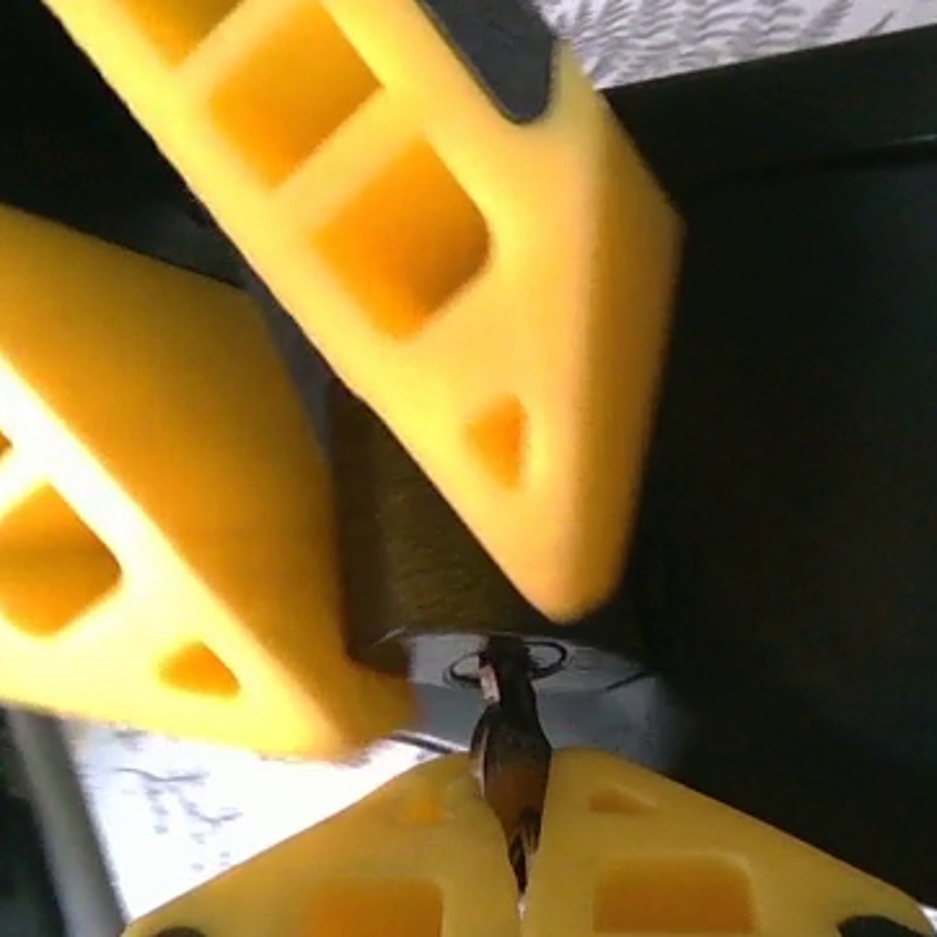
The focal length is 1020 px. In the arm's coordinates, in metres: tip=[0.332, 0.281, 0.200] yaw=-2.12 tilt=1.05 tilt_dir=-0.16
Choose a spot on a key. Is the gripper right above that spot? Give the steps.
Key: pixel (506, 744)
Spot straight below the gripper: (519, 803)
Offset right in the image ≈ 0.005 m
Offset up in the image ≈ 0.004 m
Image right, in the arm's axes = (cos(yaw), sin(yaw)) = (cos(-2.12), sin(-2.12)) = (-0.522, -0.853)
Image up, in the arm's axes = (-sin(yaw), cos(yaw)) = (0.853, -0.522)
Move = offset right · image right + offset up · image up = 0.005 · (-0.522, -0.853) + 0.004 · (0.853, -0.522) = (0.001, -0.006) m
New position = tip + move = (0.332, 0.281) + (0.001, -0.006) = (0.333, 0.275) m
Distance to move = √(0.001² + (-0.006)²) = 0.006 m
Lined up (within 0.02 m)? 0.006 < 0.02, so yes
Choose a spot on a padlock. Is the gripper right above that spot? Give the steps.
Padlock: pixel (410, 550)
Spot straight below the gripper: (519, 803)
Offset right in the image ≈ 0.004 m
Offset up in the image ≈ 0.018 m
Image right, in the arm's axes = (cos(yaw), sin(yaw)) = (cos(-2.12), sin(-2.12)) = (-0.522, -0.853)
Image up, in the arm's axes = (-sin(yaw), cos(yaw)) = (0.853, -0.522)
Move = offset right · image right + offset up · image up = 0.004 · (-0.522, -0.853) + 0.018 · (0.853, -0.522) = (0.013, -0.013) m
New position = tip + move = (0.332, 0.281) + (0.013, -0.013) = (0.345, 0.268) m
Distance to move = √(0.013² + (-0.013)²) = 0.018 m
Lined up (within 0.02 m)? 0.018 < 0.02, so yes
